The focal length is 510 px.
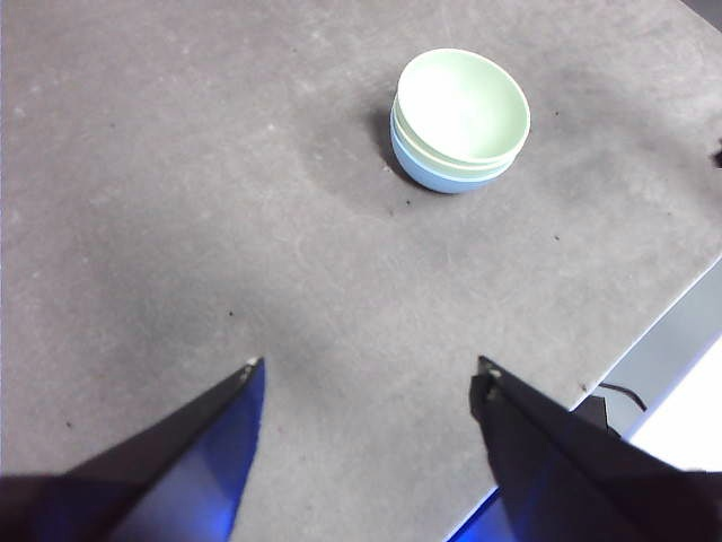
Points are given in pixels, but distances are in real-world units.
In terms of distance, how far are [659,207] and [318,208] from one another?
40.7cm

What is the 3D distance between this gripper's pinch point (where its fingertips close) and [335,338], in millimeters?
338

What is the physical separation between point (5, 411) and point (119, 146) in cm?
27.0

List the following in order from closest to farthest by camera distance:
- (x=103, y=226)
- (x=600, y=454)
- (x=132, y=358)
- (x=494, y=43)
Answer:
1. (x=600, y=454)
2. (x=132, y=358)
3. (x=103, y=226)
4. (x=494, y=43)

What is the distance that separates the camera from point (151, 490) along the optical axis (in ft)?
0.253

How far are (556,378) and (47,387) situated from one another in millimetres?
440

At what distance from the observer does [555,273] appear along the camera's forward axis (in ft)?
1.783

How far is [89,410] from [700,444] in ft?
1.777

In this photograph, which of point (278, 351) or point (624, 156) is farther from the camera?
point (624, 156)

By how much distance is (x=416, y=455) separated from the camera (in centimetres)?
43.3

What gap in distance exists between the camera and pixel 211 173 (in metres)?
0.528

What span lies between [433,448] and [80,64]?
21.46 inches

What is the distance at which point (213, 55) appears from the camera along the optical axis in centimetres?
60.5

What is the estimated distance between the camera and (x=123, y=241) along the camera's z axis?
1.565 ft

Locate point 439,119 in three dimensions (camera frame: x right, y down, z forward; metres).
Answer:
(0.081, -0.175, 0.588)

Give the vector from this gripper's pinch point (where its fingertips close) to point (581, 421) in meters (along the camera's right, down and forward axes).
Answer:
(0.040, 0.001, -0.037)

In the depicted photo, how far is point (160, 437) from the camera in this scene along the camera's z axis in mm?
90

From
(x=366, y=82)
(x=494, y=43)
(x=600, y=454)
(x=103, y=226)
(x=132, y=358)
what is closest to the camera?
(x=600, y=454)

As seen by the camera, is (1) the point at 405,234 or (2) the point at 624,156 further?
(2) the point at 624,156

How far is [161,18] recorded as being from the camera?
61.9 centimetres

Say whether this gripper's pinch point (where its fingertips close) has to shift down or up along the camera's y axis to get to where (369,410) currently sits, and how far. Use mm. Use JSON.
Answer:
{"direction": "down", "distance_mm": 93}

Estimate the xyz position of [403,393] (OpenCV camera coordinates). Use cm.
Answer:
(3.0, 10.8, 45.6)

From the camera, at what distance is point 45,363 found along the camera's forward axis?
0.417 meters

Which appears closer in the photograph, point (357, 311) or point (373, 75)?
point (357, 311)

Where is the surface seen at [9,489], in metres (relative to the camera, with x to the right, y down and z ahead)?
(-0.039, 0.024, 0.056)

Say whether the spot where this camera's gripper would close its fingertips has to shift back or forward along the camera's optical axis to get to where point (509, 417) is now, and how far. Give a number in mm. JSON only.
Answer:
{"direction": "back", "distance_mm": 27}
